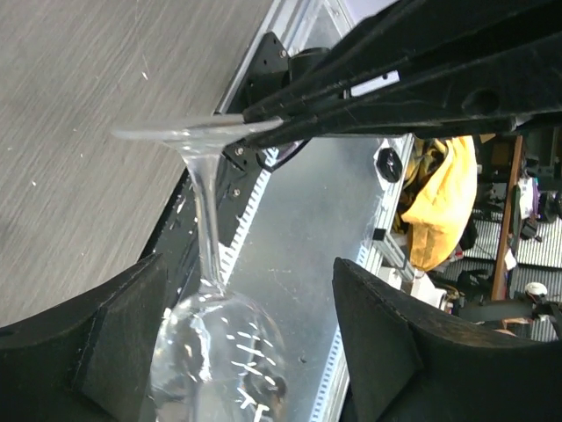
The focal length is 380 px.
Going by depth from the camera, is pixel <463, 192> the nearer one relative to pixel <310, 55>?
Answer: No
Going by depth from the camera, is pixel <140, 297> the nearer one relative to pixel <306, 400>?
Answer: Yes
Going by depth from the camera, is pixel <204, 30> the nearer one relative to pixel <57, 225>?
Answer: No
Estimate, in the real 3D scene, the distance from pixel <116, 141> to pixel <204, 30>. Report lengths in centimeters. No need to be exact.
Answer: About 18 cm apart.
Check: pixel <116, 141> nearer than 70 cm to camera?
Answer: Yes
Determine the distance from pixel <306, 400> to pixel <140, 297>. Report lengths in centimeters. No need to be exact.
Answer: Just about 65 cm.
